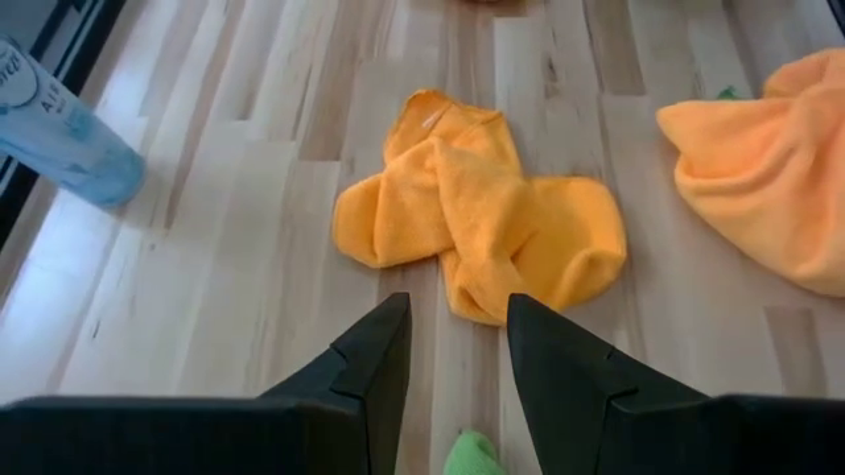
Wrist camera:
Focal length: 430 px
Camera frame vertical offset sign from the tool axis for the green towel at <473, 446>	Down.
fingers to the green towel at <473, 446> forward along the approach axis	0.099 meters.
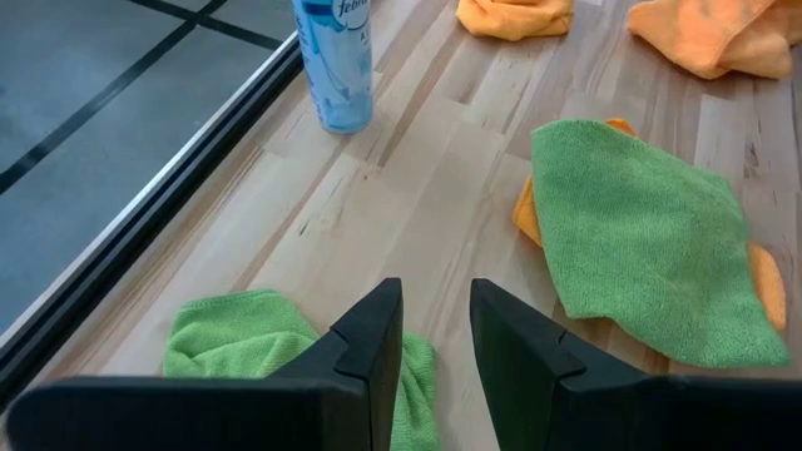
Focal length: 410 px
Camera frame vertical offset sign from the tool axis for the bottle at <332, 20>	Up.
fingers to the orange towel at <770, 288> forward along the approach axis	0.177 meters.
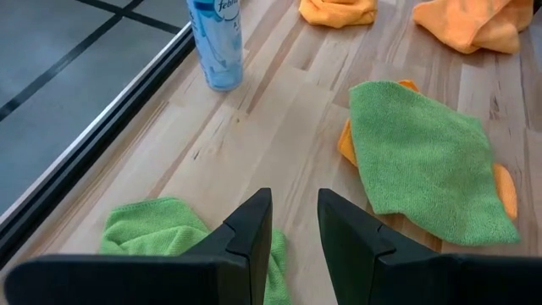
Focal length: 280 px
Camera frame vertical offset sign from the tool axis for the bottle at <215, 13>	Up.
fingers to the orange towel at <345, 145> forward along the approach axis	0.224 meters.
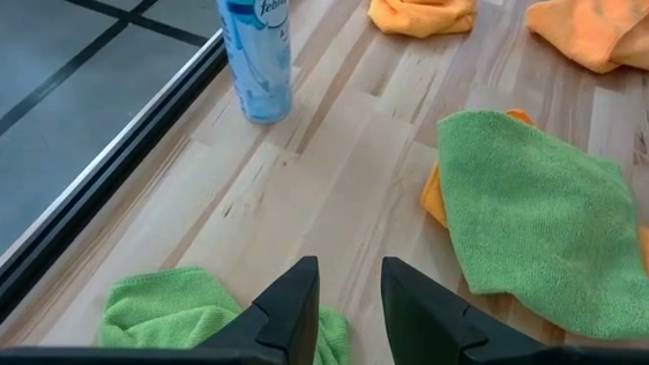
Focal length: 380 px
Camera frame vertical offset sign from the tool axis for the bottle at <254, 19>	Up.
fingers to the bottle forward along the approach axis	0.231 meters.
